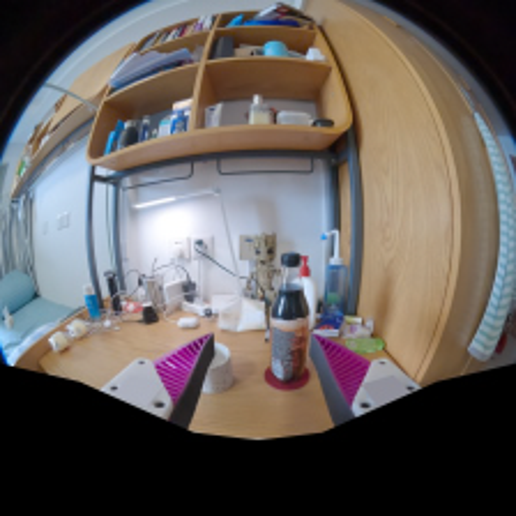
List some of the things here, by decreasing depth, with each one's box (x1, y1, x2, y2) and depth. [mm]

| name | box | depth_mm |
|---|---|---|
| clear blue wash bottle | [320, 230, 348, 320] | 548 |
| white tissue pack | [219, 297, 265, 332] | 527 |
| white bottle with red pump | [299, 256, 318, 329] | 492 |
| clear bottle with white cap | [249, 94, 272, 124] | 411 |
| green plastic packet | [346, 336, 385, 355] | 383 |
| red round coaster | [265, 366, 309, 389] | 330 |
| dark soda bottle | [270, 253, 309, 382] | 288 |
| white cup | [203, 343, 233, 394] | 285 |

